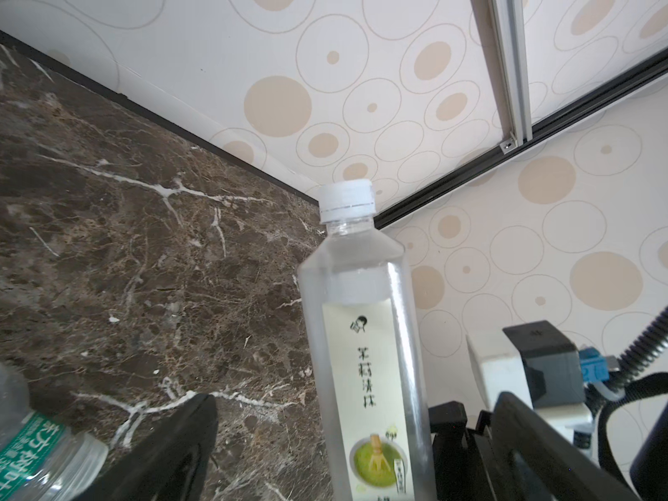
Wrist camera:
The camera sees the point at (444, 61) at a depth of 16.8 inches.
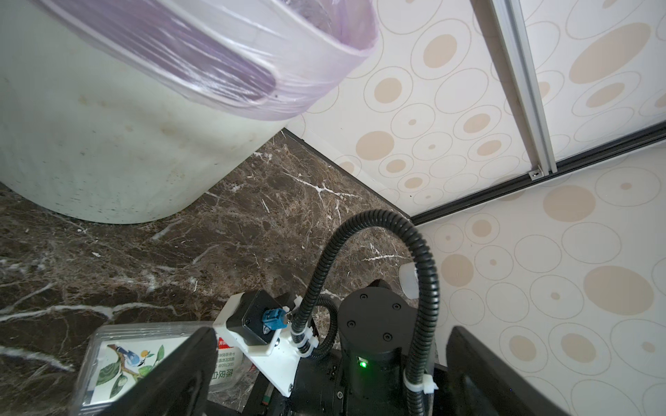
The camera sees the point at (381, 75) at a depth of 18.7 inches.
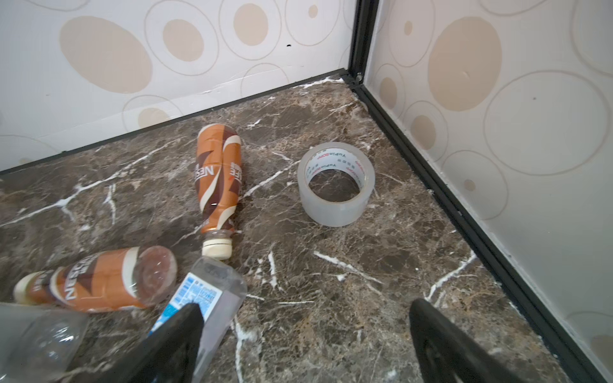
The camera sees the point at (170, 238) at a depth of 11.2 inches.
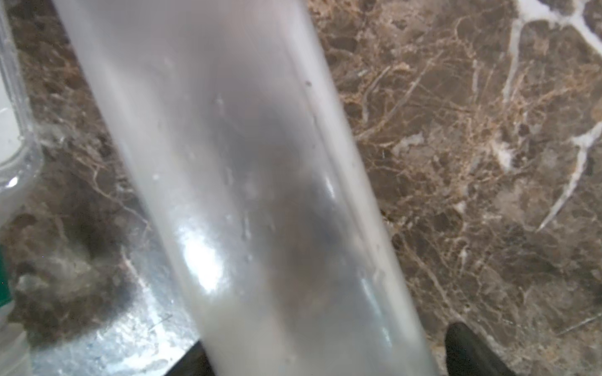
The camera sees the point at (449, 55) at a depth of 4.6 inches.
